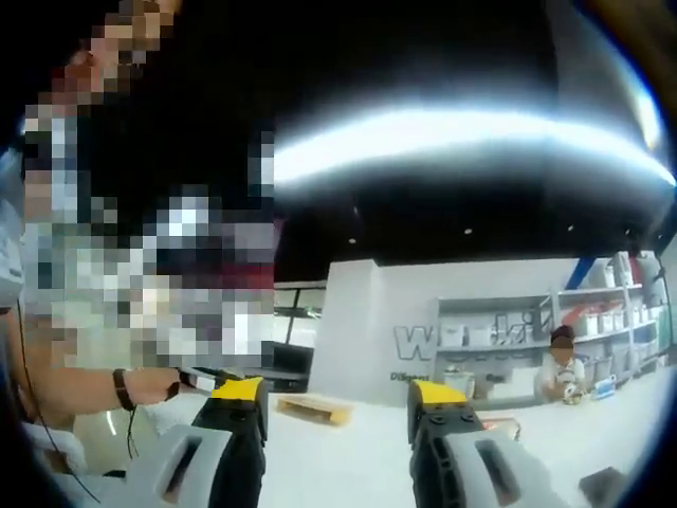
Input: Kindly provide the distance between the spot at 382,123 and the spot at 392,336. In m, please.
Output: roughly 2.66 m
Input: i need the depth for the spot at 394,428
In m, please.
Output: roughly 0.62 m
Input: The spot at 350,380 and the spot at 441,230: distance, in m?
Output: roughly 2.49 m
Input: For this photo, is the spot at 382,123 or the spot at 441,230 closer to the camera?
Output: the spot at 382,123
Input: Verify: the spot at 392,336 has smaller depth from the camera than the spot at 495,201.
Output: no
Input: Work out how far the spot at 350,380 is from the camera's viewpoint. In m, please.
Output: roughly 3.00 m
